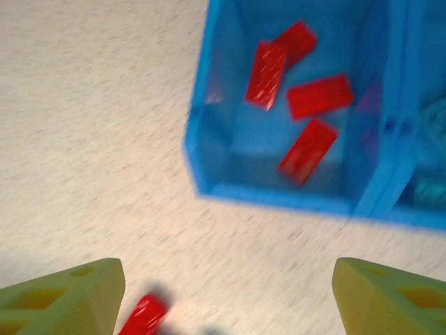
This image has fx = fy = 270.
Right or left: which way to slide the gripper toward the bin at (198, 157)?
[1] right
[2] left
2
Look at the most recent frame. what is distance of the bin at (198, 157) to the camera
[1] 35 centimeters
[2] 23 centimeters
2
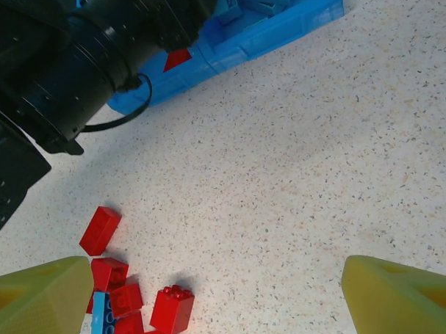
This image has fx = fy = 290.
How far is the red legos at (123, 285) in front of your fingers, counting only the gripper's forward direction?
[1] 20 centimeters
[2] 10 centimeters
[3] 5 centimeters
1
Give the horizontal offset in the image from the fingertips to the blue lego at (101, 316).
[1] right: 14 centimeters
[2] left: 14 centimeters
2
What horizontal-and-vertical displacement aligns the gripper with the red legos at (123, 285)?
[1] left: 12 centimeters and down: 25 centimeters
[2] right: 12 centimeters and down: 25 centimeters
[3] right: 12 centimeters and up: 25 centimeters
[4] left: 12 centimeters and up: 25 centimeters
1
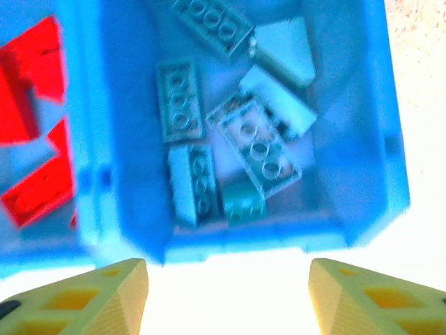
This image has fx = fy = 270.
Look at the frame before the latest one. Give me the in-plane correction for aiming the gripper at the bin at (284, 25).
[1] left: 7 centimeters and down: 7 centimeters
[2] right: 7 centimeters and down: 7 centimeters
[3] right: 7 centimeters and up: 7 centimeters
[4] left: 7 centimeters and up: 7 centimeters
3
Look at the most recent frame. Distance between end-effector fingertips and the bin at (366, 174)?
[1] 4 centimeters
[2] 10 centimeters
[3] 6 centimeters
2
